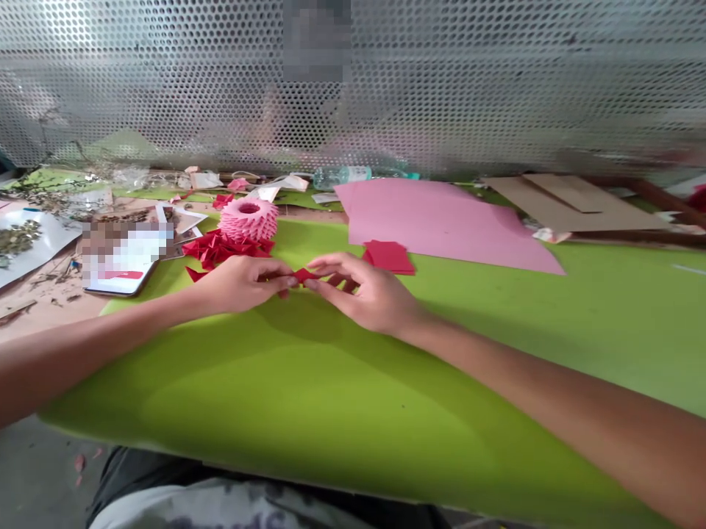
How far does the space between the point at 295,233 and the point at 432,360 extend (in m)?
0.282

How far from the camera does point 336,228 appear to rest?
450 millimetres

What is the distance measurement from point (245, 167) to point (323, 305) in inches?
19.70

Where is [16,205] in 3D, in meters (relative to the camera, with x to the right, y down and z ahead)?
(-0.624, -0.158, 0.232)

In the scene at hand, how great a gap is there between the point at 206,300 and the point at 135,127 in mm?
955

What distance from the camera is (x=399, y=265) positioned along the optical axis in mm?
408

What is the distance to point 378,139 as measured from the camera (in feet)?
2.659

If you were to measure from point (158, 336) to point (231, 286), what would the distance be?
0.101 meters

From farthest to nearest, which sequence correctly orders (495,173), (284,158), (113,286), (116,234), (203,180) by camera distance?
(495,173), (284,158), (203,180), (116,234), (113,286)

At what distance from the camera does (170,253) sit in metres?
0.284

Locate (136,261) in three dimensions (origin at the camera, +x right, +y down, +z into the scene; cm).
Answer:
(-28.4, -0.4, 23.9)

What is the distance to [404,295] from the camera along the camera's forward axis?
281 mm

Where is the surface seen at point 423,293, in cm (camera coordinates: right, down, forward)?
(8.4, 5.1, 38.5)

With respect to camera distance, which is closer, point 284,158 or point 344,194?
point 344,194

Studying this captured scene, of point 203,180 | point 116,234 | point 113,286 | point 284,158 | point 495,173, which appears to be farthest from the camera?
point 495,173

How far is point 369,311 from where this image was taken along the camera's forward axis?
25.8cm

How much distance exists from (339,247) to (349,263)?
5.76 inches

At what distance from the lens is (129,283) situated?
8.57 inches

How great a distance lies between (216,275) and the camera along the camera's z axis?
8.28 inches

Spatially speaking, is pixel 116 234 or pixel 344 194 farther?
pixel 344 194

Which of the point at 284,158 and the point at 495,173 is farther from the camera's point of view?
the point at 495,173

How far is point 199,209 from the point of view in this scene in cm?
39.4

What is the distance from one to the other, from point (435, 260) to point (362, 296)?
0.213 m
